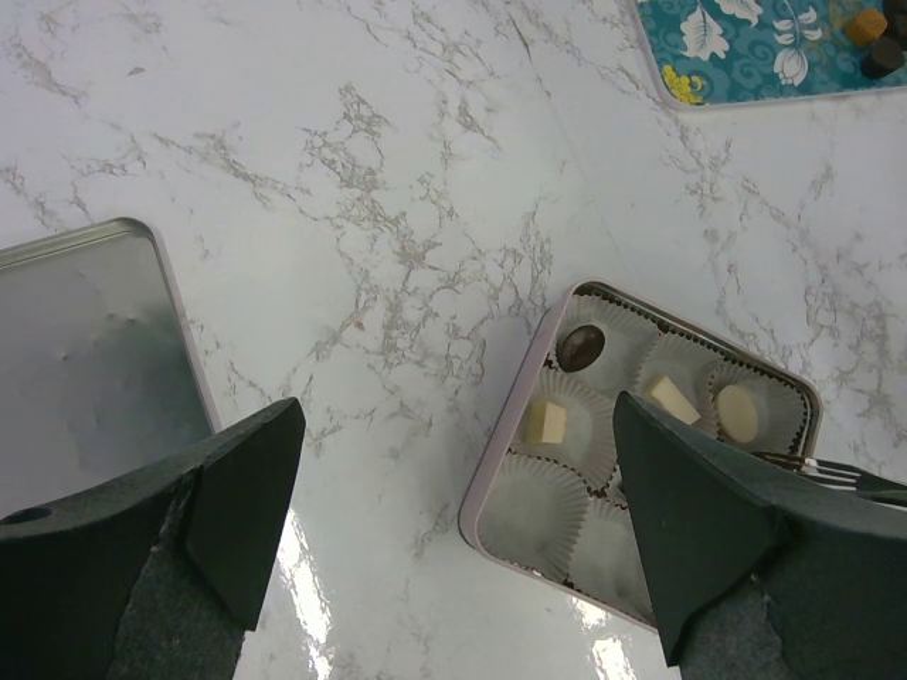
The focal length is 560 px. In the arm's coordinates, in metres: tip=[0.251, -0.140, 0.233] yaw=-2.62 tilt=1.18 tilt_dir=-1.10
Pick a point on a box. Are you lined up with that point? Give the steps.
Box: at (512, 438)
Where the gripper would land if it went straight down: (415, 470)
Offset right in the picture: about 0.052 m
Offset up in the picture: about 0.015 m
Picture right, in the arm's axes = (cos(yaw), sin(yaw)) = (cos(-2.62), sin(-2.62)) = (-0.867, -0.498)
Picture up, in the arm's axes = (-sin(yaw), cos(yaw)) = (0.498, -0.867)
Move = offset right * picture right + offset up * picture up = 0.052 * (-0.867, -0.498) + 0.015 * (0.498, -0.867) = (-0.038, -0.039) m
New position = tip + move = (0.251, -0.140) + (-0.038, -0.039) = (0.213, -0.179) m
Length of the move = sqrt((-0.038)^2 + (-0.039)^2) = 0.054 m
Lined up (within 0.02 m)? 0.054 >= 0.02, so no
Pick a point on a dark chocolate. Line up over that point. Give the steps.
Dark chocolate: at (583, 344)
Where the gripper would land if it went straight down: (415, 470)
Offset right in the picture: about 0.109 m
Offset up in the picture: about 0.081 m
Picture right, in the arm's axes = (cos(yaw), sin(yaw)) = (cos(-2.62), sin(-2.62)) = (-0.867, -0.498)
Picture up, in the arm's axes = (-sin(yaw), cos(yaw)) = (0.498, -0.867)
Move = offset right * picture right + offset up * picture up = 0.109 * (-0.867, -0.498) + 0.081 * (0.498, -0.867) = (-0.054, -0.125) m
New position = tip + move = (0.251, -0.140) + (-0.054, -0.125) = (0.197, -0.265) m
Length of the move = sqrt((-0.054)^2 + (-0.125)^2) = 0.136 m
Lined up before the move (within 0.02 m)? 0.136 >= 0.02, so no
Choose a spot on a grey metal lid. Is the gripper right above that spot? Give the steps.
Grey metal lid: at (87, 369)
Where the gripper would land if it went straight down: (415, 470)
Offset right in the picture: about -0.207 m
Offset up in the picture: about 0.059 m
Picture right, in the arm's axes = (cos(yaw), sin(yaw)) = (cos(-2.62), sin(-2.62)) = (-0.867, -0.498)
Picture up, in the arm's axes = (-sin(yaw), cos(yaw)) = (0.498, -0.867)
Move = offset right * picture right + offset up * picture up = -0.207 * (-0.867, -0.498) + 0.059 * (0.498, -0.867) = (0.209, 0.052) m
New position = tip + move = (0.251, -0.140) + (0.209, 0.052) = (0.460, -0.088) m
Length of the move = sqrt(0.209^2 + 0.052^2) = 0.215 m
Lined up (within 0.02 m)? 0.215 >= 0.02, so no
